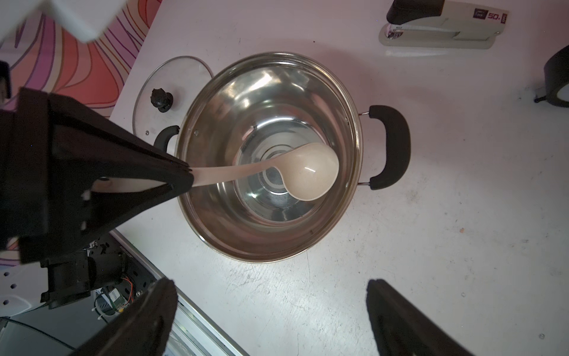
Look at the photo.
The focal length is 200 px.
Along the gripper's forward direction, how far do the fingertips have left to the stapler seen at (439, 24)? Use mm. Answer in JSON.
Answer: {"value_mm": 286}
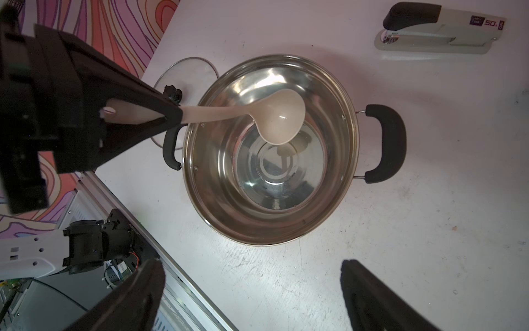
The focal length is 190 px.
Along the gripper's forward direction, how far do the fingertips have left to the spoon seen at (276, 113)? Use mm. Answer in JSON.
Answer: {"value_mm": 253}
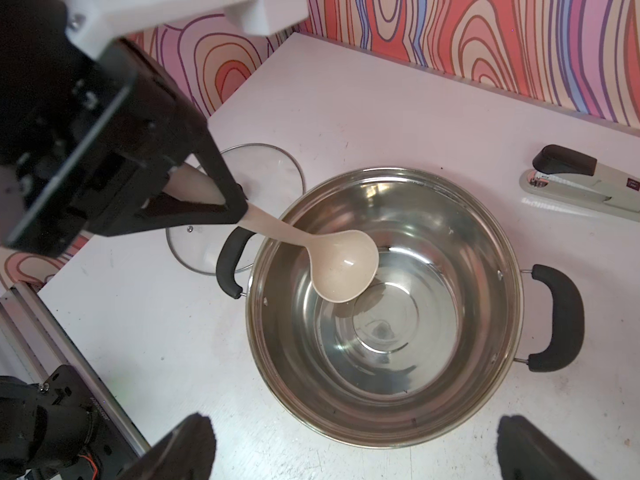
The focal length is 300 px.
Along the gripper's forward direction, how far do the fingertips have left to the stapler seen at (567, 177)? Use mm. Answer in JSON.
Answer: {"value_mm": 331}
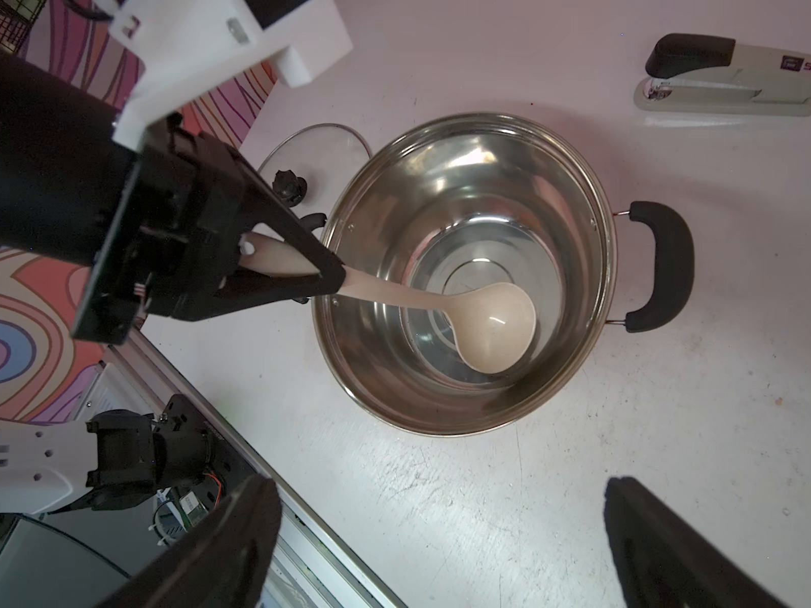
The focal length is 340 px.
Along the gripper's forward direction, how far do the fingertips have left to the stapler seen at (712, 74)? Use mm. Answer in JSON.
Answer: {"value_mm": 314}
